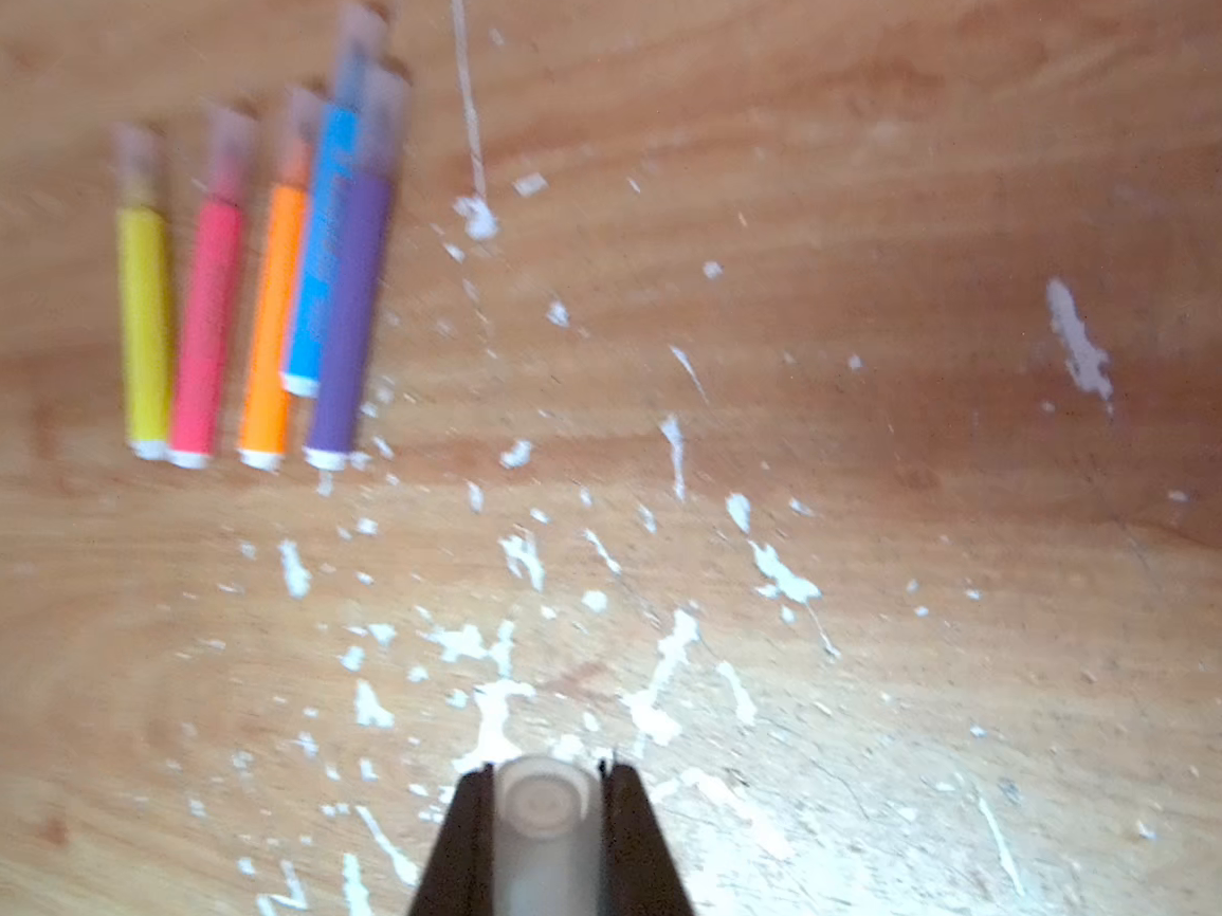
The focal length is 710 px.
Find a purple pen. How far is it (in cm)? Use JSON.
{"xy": [385, 93], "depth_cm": 25.6}
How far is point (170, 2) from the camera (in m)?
0.320
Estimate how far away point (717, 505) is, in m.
0.206
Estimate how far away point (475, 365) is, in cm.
24.2
